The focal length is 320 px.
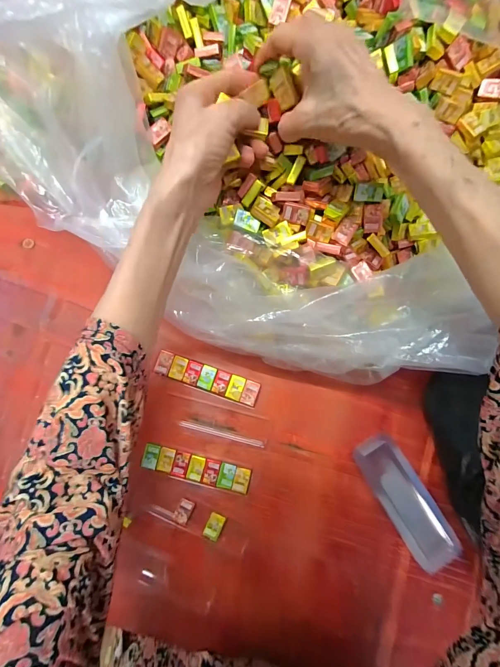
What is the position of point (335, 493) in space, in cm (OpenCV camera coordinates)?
(9.3, 17.5, 34.7)

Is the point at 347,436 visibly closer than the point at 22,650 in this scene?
No

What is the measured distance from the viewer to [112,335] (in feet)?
0.72

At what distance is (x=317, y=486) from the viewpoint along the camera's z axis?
0.35 m

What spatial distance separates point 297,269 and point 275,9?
260 mm

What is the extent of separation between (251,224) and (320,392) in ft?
0.65

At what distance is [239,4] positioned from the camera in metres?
0.32

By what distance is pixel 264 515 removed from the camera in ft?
1.14

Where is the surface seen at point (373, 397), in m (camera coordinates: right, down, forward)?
(0.140, 0.073, 0.359)

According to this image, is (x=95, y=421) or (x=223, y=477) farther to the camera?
(x=223, y=477)

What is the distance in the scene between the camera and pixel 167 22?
12.40 inches

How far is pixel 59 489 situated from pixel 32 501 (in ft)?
0.05

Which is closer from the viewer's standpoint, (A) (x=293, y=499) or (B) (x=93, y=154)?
(B) (x=93, y=154)

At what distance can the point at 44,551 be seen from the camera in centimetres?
18.3

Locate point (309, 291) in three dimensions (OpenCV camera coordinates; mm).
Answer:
(56, -39, 298)

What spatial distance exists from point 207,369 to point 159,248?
162mm

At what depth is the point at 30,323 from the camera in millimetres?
370

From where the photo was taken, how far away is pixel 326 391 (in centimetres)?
36.1

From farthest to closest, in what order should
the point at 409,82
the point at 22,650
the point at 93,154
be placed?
the point at 409,82 > the point at 93,154 > the point at 22,650

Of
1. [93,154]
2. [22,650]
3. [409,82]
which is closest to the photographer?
[22,650]

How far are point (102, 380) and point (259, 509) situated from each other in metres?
0.23

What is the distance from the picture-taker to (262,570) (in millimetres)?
344

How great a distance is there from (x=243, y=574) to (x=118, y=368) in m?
0.28
